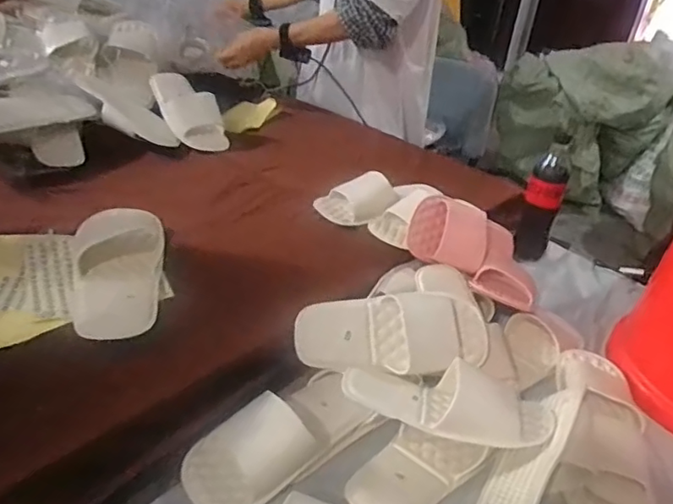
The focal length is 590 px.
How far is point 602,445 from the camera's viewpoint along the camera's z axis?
704mm

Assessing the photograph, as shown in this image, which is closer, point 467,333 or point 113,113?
point 467,333

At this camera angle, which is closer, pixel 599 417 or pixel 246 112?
pixel 599 417

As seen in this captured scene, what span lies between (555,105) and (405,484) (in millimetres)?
2383

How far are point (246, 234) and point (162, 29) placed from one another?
0.589m

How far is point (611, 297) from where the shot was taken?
1.019m

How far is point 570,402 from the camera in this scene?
26.05 inches

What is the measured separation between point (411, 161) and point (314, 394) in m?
0.617

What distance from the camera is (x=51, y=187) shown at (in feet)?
3.162

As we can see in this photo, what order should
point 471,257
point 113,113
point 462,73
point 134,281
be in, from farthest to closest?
point 462,73
point 113,113
point 471,257
point 134,281

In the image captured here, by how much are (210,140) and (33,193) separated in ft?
1.065

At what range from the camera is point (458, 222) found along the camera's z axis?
866 mm

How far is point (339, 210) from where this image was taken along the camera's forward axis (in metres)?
0.915

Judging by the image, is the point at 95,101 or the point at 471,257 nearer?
the point at 471,257

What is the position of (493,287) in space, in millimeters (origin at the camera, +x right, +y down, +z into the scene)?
(225, 50, 849)

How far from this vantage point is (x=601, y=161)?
271.1cm

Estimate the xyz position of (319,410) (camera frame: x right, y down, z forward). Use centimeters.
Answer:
(-2.0, 18.3, 68.2)

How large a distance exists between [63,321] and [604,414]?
2.131 ft

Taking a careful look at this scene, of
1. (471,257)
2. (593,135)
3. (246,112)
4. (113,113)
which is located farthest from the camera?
(593,135)

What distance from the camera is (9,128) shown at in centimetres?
100.8

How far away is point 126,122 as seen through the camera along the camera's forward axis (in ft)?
3.489

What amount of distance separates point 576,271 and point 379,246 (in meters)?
0.430

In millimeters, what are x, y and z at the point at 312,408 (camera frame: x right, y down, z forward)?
(-28, 181, 688)
